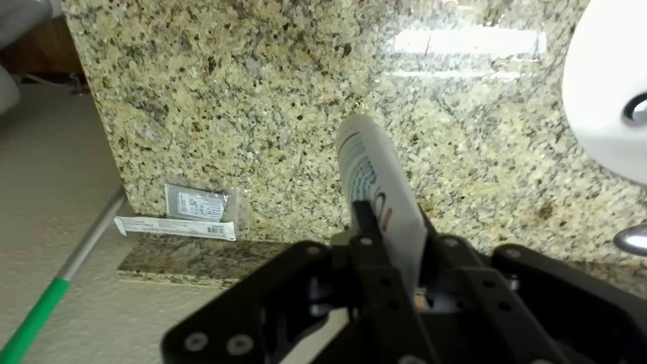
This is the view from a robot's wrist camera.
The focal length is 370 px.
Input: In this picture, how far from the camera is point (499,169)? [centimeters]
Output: Roughly 44.1 cm.
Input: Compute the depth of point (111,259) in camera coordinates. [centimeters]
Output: It's roughly 56.8 cm from the lens.
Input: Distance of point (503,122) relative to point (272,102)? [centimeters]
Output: They're about 25.9 cm apart.
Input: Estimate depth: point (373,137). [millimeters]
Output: I'd estimate 180 mm.
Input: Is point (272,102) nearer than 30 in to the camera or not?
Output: Yep.
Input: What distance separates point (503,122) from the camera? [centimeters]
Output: That's 41.1 cm.
